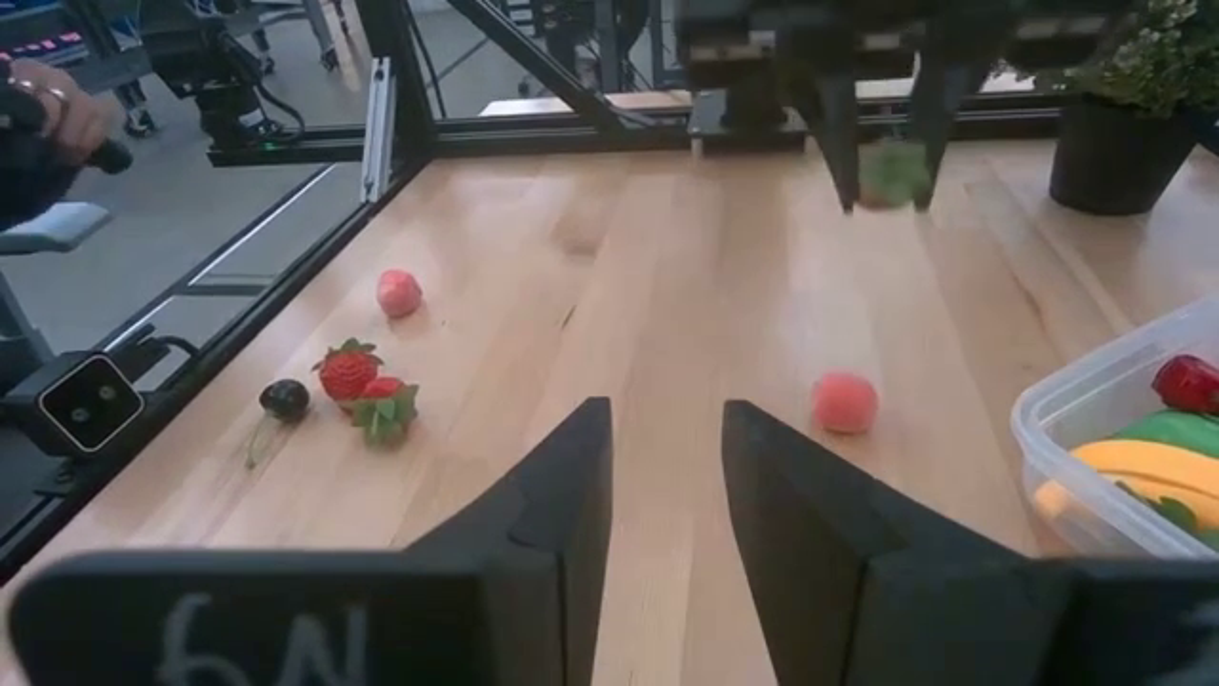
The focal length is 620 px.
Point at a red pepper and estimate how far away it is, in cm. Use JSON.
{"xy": [1187, 378], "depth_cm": 26.2}
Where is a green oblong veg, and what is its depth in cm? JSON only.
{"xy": [1183, 429], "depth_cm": 25.4}
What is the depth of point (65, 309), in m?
2.510
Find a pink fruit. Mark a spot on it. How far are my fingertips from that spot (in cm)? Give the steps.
Where the fingertips would meet: at (665, 446), depth ≈ 10.9 cm
Pink fruit: at (844, 393), depth ≈ 30.4 cm
Forward = object depth - fingertip depth = 30.4 - 10.9 = 19.5 cm
Right of the fingertips ≈ 10.8 cm
Down from the fingertips ≈ 0.7 cm
Total distance = √(forward² + right² + down²) = √(19.5² + 10.8² + 0.7²) = 22.3 cm
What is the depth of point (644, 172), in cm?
59.6
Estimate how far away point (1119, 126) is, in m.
0.397
